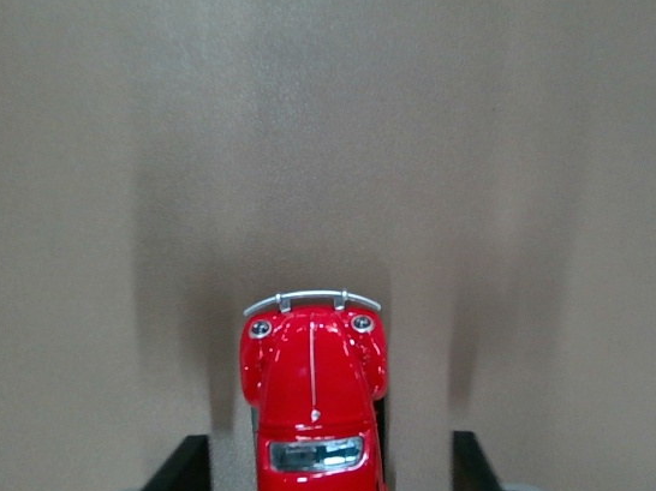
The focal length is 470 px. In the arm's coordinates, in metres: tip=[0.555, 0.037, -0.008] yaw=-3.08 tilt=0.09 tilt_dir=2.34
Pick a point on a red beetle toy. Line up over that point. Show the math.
Red beetle toy: at (316, 439)
Where the gripper would land: (332, 447)
Offset right in the picture ~ -0.004 m
Offset up in the picture ~ 0.022 m
Picture right, in the arm's axes = (cos(yaw), sin(yaw)) = (cos(-3.08), sin(-3.08)) = (-0.998, -0.062)
Picture up, in the arm's axes = (-sin(yaw), cos(yaw)) = (0.062, -0.998)
Move = offset right * picture right + offset up * picture up = -0.004 * (-0.998, -0.062) + 0.022 * (0.062, -0.998) = (0.005, -0.022) m
New position = tip + move = (0.555, 0.037) + (0.005, -0.022) = (0.560, 0.015) m
Length of the move = sqrt(0.005**2 + (-0.022)**2) = 0.023 m
Lined up to begin with (within 0.02 m)? 0.023 >= 0.02, so no
